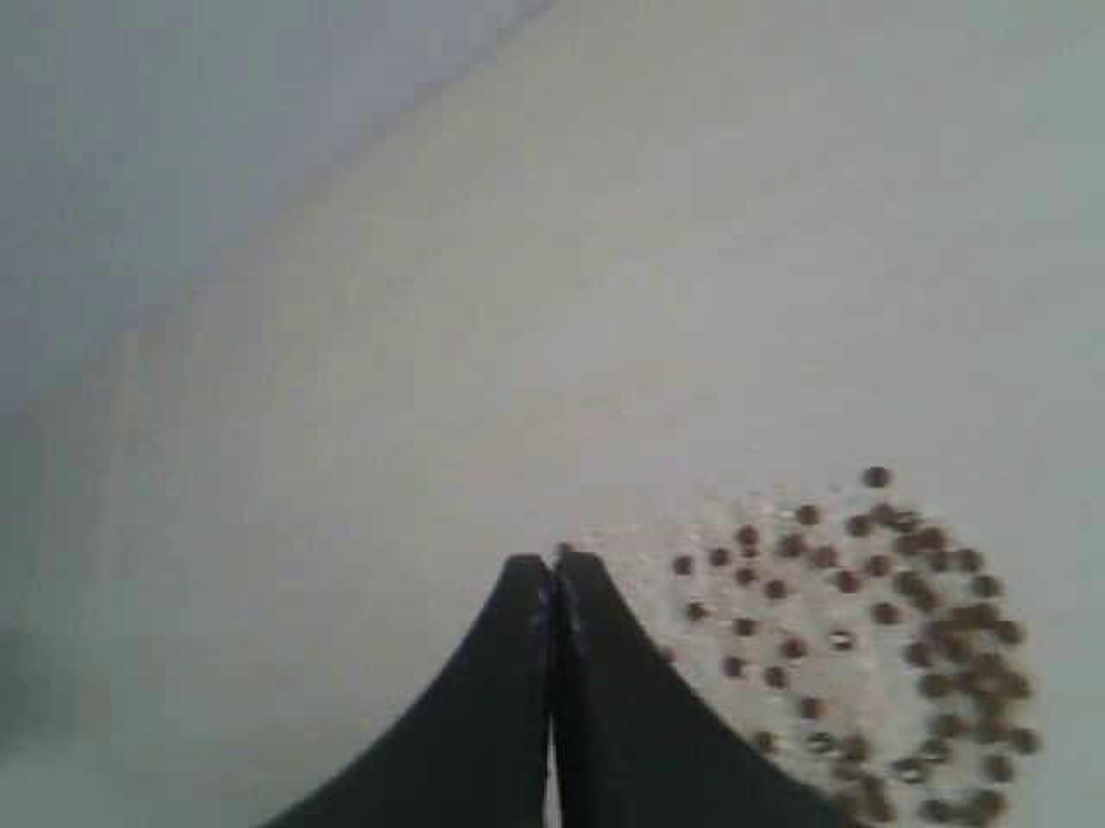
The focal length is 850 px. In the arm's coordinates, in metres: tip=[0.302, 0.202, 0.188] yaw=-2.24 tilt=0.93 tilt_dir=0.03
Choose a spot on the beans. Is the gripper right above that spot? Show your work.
Beans: at (886, 613)
Where the gripper would land: (978, 644)
Gap right in the image ≈ -0.028 m
Gap up in the image ≈ 0.010 m
Image right, in the arm's axes = (cos(yaw), sin(yaw)) = (cos(-2.24), sin(-2.24)) = (-0.620, -0.784)
Image up, in the arm's axes = (-sin(yaw), cos(yaw)) = (0.784, -0.620)
Move = gap right * image right + gap up * image up = -0.028 * (-0.620, -0.784) + 0.010 * (0.784, -0.620) = (0.025, 0.016) m
New position = tip + move = (0.302, 0.202) + (0.025, 0.016) = (0.327, 0.218) m
Distance to move = sqrt(0.025^2 + 0.016^2) = 0.030 m
Lined up (within 0.02 m)? 0.030 >= 0.02, so no
